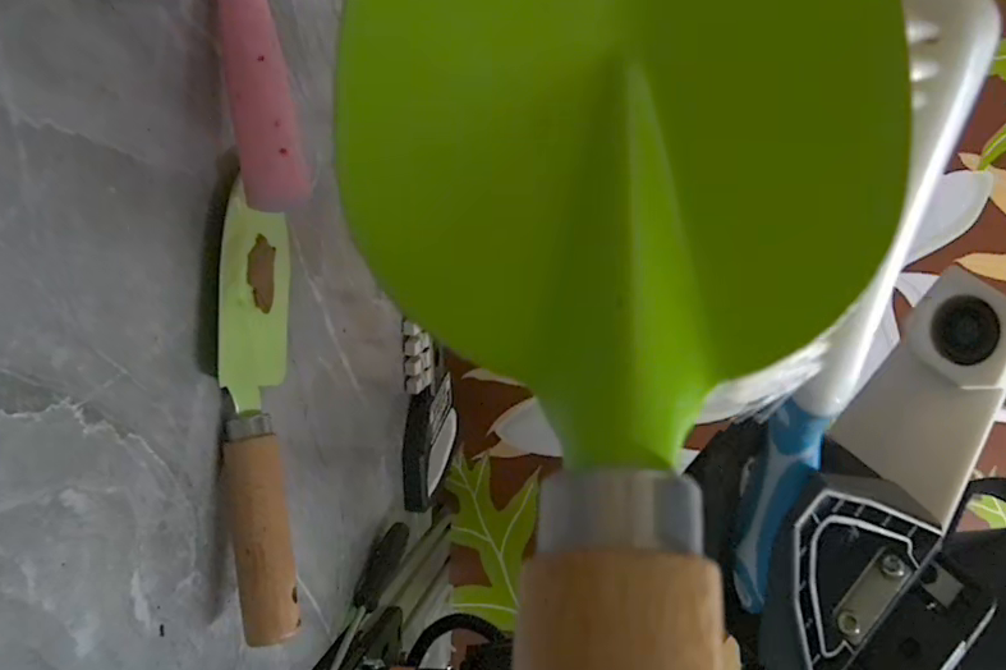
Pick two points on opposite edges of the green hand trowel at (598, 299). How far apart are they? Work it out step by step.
Real span ≈ 5.4 cm
Endpoints: (396, 299), (853, 299)
Span in the image = 853 − 396 = 457 px
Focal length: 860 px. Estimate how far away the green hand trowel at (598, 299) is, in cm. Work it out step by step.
Depth = focal length × real span / span in the image = 860 × 5.4 / 457 = 10.2 cm
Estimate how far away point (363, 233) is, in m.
0.104
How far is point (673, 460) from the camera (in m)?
0.093
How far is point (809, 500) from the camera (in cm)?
21.4
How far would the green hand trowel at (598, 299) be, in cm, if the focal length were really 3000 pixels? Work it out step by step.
Depth = focal length × real span / span in the image = 3000 × 5.4 / 457 = 35.4 cm
